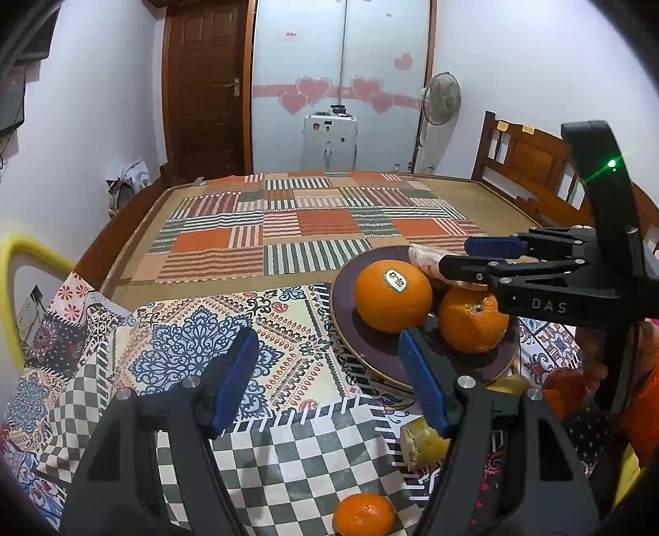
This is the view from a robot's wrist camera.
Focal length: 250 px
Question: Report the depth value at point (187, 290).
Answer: Approximately 50.9 cm.

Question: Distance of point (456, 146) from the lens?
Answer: 163.1 cm, roughly.

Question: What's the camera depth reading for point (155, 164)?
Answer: It's 197.5 cm away.

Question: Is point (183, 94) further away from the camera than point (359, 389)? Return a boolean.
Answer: True

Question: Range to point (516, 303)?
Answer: 10.4 cm or so.

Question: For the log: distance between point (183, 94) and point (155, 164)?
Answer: They're about 76.8 cm apart.

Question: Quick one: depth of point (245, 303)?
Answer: 24.8 cm or so.

